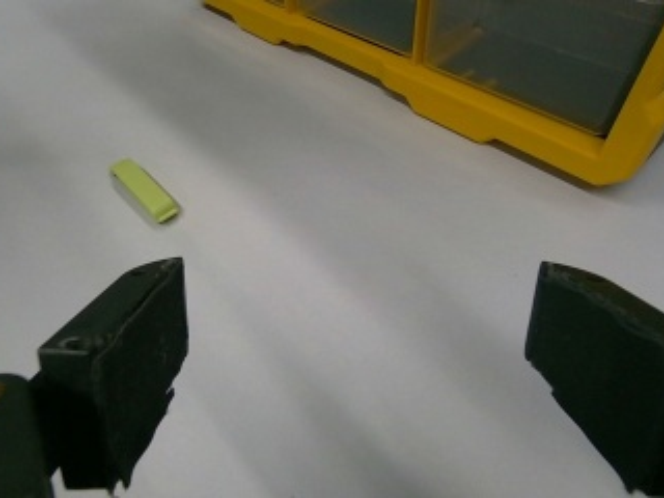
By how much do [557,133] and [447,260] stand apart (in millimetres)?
91

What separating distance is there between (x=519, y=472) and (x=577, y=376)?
96 millimetres

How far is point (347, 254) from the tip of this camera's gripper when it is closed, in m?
0.11

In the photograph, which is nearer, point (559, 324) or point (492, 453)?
point (559, 324)

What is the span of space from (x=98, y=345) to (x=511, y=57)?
0.25 m

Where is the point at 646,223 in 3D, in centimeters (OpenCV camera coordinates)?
(15.4, -1.3, 22.7)

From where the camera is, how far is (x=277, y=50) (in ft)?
1.18

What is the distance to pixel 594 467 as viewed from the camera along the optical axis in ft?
0.53

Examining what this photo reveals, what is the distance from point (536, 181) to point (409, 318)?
113 mm

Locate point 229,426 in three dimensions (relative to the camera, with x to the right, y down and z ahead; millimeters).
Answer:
(-41, 70, 176)

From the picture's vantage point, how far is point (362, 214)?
0.24 m

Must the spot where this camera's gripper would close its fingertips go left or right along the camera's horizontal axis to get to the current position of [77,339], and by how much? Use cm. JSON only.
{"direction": "left", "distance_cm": 4.0}

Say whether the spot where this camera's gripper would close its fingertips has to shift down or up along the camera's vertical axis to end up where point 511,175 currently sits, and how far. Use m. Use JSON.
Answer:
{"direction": "up", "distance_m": 0.047}

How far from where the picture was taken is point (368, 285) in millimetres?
214

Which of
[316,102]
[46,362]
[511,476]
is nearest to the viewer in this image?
[46,362]

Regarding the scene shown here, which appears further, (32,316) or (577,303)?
(32,316)

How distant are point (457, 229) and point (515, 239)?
0.03 meters

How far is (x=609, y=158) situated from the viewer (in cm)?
22.2

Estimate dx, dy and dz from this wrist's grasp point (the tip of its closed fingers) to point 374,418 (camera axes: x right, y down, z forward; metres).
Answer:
(0.012, 0.059, 0.062)

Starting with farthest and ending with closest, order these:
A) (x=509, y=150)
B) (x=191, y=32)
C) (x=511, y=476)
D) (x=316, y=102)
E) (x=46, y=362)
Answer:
(x=191, y=32) → (x=316, y=102) → (x=509, y=150) → (x=511, y=476) → (x=46, y=362)

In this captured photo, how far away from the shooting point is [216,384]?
187mm

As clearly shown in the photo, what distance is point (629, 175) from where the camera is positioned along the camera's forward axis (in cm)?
22.1

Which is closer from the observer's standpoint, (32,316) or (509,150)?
(32,316)

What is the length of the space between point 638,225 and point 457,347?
0.12 metres

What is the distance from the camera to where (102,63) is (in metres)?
0.36

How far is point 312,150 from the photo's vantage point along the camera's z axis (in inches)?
10.95

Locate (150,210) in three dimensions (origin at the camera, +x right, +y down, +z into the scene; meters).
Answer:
(-0.099, -0.021, 0.241)
